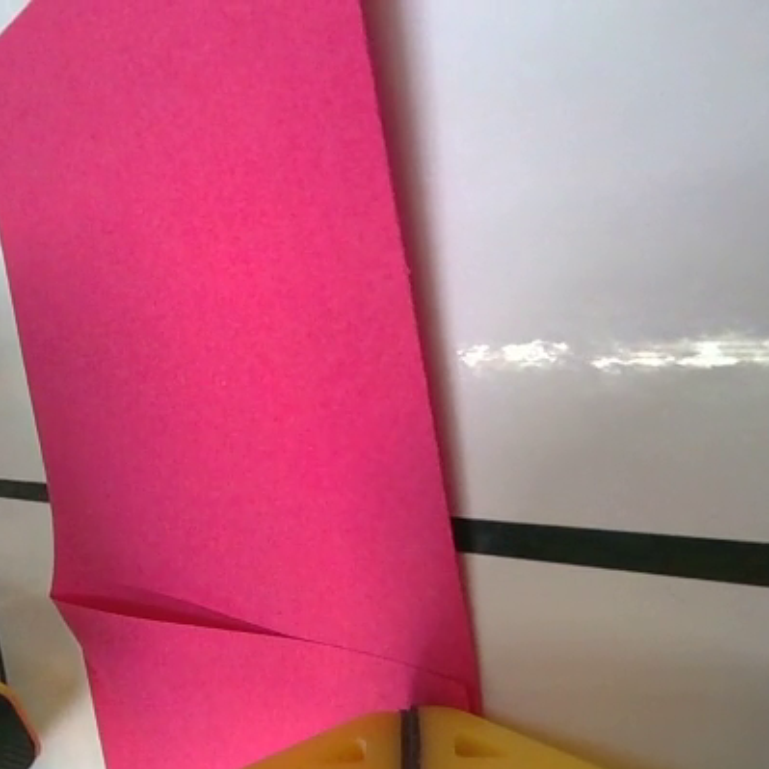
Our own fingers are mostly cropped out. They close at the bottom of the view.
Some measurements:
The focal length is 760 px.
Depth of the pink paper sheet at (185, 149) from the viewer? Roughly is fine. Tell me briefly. Close to 10 centimeters.
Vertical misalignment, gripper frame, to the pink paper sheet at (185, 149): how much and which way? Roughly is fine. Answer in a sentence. Offset is 7 centimeters up.
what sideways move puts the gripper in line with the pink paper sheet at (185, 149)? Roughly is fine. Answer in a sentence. That's 3 centimeters left.
